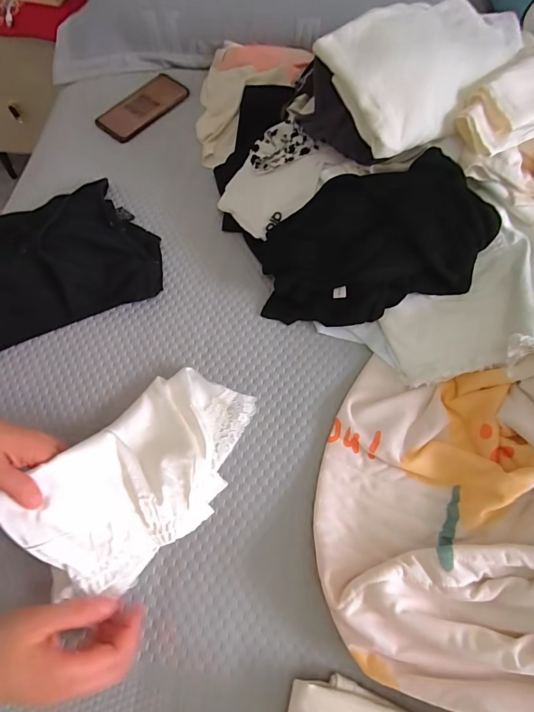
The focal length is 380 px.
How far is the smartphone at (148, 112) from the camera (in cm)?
68.4
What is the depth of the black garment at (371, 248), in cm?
46.9
